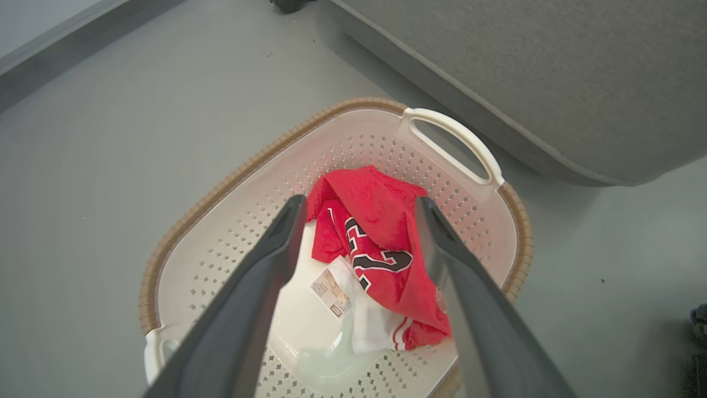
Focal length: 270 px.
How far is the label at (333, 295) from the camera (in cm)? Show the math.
Real size ≈ 5.2 cm
Edge pixels: (318, 277), (346, 309)
Size in the image = √((346 - 318)² + (309 - 277)²) = 43 px
Distance = focal length × real size / size in the image = 270 × 5.2 / 43 = 32.7 cm
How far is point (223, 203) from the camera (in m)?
0.242
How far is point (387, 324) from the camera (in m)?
0.302
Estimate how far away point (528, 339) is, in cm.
5.6
